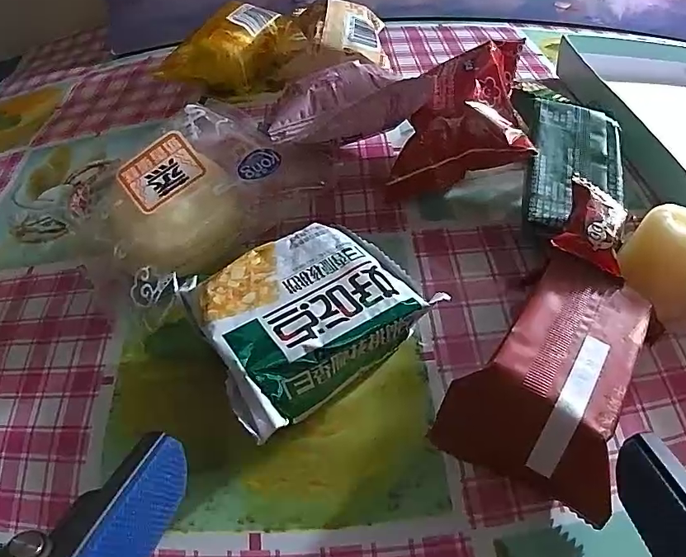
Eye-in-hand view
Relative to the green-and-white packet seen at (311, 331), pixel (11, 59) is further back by 0.328 m.
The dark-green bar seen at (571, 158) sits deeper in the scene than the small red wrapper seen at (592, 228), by 0.033 m.
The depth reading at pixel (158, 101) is 0.323 m.
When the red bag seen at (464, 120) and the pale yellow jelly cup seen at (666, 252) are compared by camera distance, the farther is the red bag.
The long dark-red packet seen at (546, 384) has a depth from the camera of 0.129 m.
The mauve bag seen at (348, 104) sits 0.193 m from the camera.
